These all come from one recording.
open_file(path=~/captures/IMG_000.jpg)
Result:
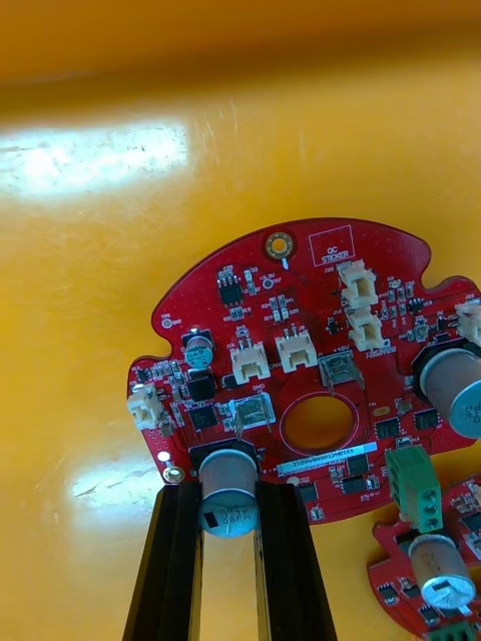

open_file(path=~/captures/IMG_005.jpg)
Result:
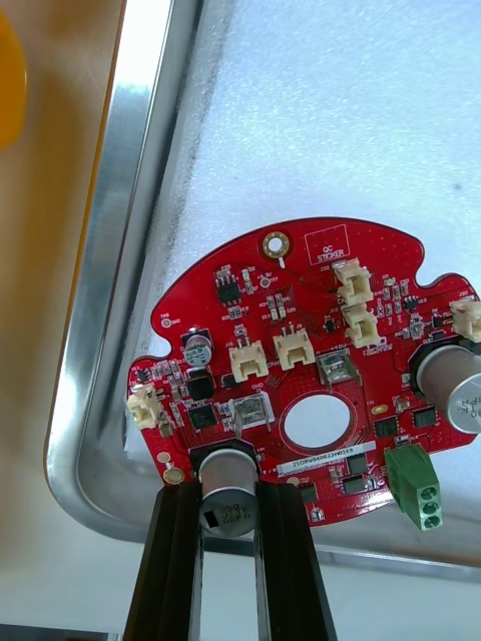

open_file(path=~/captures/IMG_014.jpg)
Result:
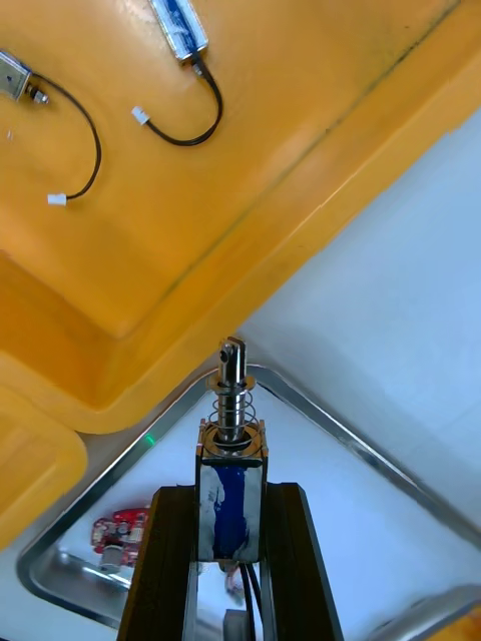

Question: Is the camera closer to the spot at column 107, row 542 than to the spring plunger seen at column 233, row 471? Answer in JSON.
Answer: {"value": false}

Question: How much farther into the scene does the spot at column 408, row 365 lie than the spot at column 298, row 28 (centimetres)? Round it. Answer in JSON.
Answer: {"value_cm": 9}

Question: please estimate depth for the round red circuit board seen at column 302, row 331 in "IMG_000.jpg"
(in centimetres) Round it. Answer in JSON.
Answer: {"value_cm": 11}

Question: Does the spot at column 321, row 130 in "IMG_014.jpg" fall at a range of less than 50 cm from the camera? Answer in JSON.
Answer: {"value": true}

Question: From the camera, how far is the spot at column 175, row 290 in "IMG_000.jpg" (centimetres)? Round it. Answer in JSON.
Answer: {"value_cm": 11}

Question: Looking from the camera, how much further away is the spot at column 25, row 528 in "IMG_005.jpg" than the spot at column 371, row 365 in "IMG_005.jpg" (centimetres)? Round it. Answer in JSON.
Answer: {"value_cm": 8}

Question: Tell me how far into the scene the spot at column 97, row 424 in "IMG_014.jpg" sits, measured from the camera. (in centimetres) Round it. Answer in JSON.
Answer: {"value_cm": 19}

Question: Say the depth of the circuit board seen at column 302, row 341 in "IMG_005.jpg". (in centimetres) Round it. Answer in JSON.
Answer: {"value_cm": 11}

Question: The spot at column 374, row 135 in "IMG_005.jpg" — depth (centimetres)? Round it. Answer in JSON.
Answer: {"value_cm": 14}

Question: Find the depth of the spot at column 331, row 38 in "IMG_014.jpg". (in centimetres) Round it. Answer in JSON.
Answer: {"value_cm": 19}

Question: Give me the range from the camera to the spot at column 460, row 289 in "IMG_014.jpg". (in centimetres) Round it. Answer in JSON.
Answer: {"value_cm": 26}

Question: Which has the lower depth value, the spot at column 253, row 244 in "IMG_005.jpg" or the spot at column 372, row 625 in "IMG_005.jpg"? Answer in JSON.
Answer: {"value": "spot at column 253, row 244 in \"IMG_005.jpg\""}

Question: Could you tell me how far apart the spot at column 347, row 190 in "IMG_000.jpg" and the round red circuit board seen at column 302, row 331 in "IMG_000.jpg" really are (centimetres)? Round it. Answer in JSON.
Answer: {"value_cm": 4}

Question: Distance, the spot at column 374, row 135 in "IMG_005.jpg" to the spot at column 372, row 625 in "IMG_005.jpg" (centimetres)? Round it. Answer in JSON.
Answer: {"value_cm": 29}

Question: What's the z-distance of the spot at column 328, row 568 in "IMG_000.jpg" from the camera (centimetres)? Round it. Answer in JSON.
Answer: {"value_cm": 15}

